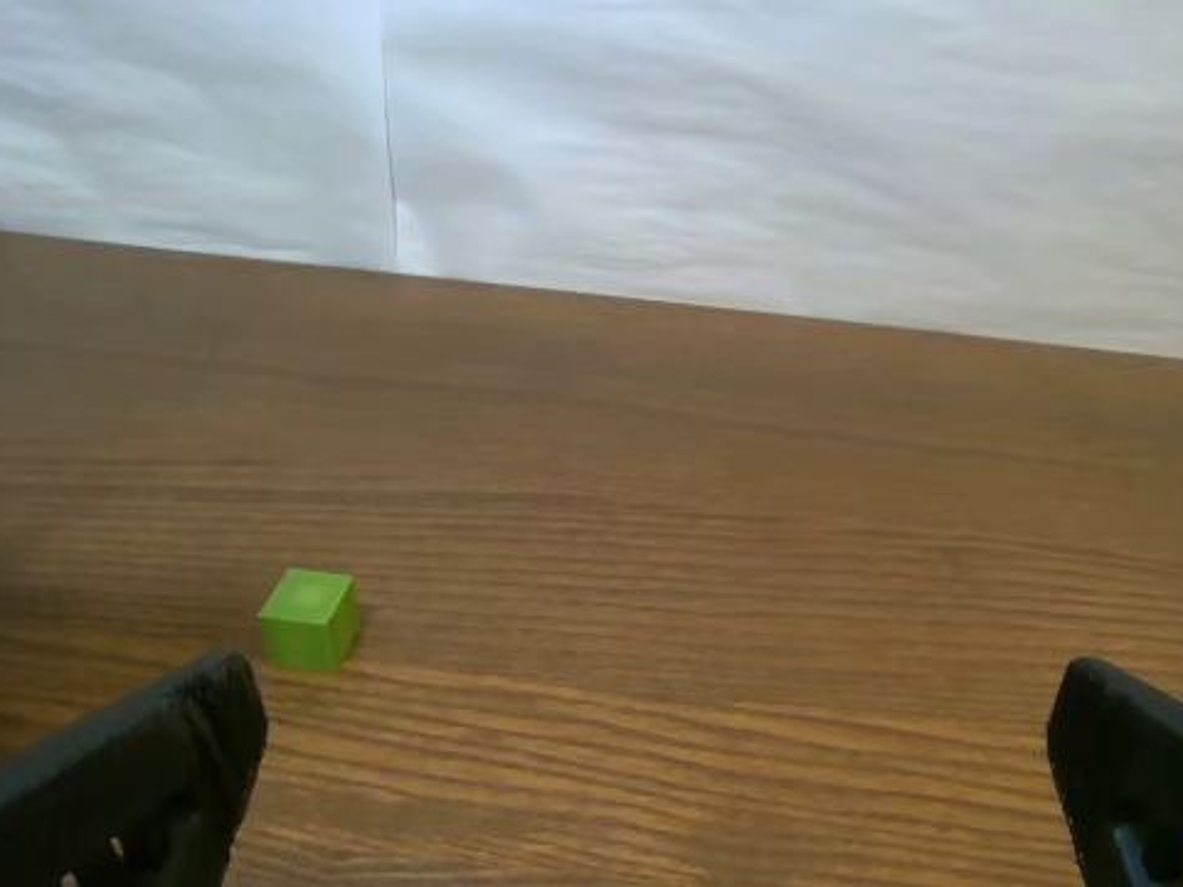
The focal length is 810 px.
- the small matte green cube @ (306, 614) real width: 3.5 cm.
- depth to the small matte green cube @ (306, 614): 29.4 cm.
